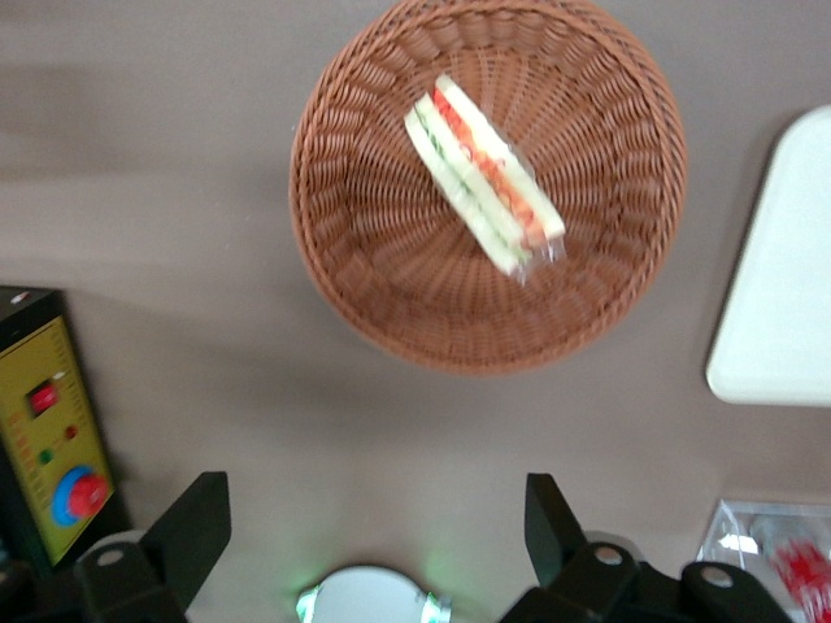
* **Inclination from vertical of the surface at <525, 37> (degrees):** 25
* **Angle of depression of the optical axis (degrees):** 64
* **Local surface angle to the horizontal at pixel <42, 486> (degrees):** 89
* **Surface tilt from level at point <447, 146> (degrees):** 45
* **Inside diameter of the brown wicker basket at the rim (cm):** 27.5
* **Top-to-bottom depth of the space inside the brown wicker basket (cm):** 4.6
